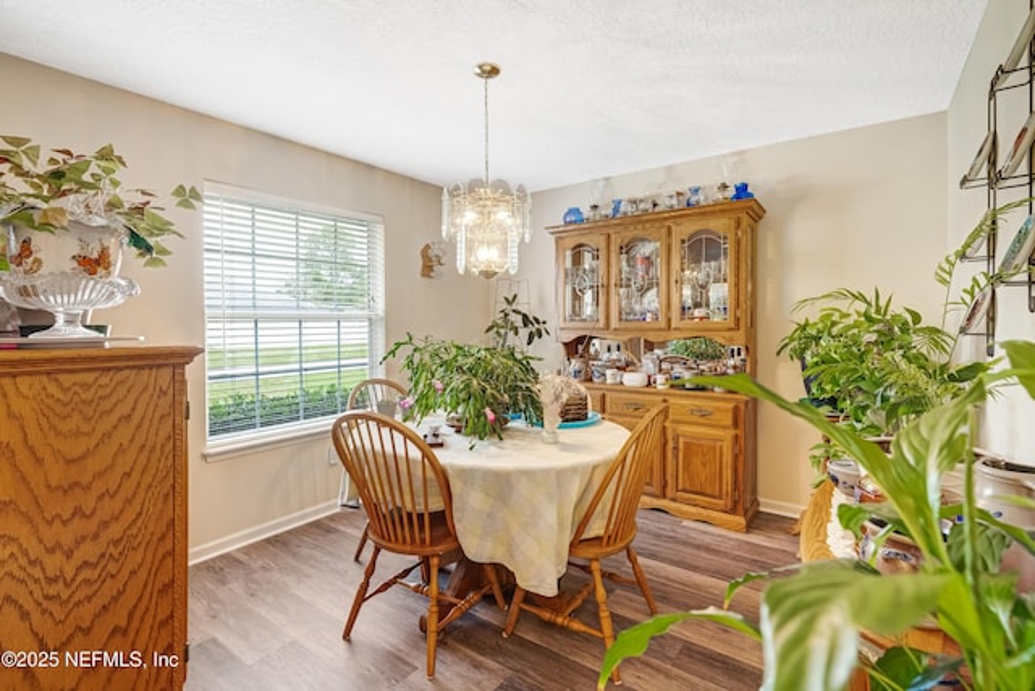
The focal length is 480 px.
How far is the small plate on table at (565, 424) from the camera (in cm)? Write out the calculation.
Edge pixels: (533, 427), (600, 416)
Actual size: about 34.6 cm
Size in pixels = sqrt((600 - 533)^2 + (427 - 416)^2) = 68 px
Depth = focal length * actual size / size in pixels = 480 * 34.6 / 68 = 244.2 cm
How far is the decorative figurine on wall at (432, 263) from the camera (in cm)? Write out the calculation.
Edge pixels: (432, 242), (432, 278)
Actual size: about 31.4 cm
Size in pixels = 278 - 242 = 36 px
Depth = focal length * actual size / size in pixels = 480 * 31.4 / 36 = 418.7 cm
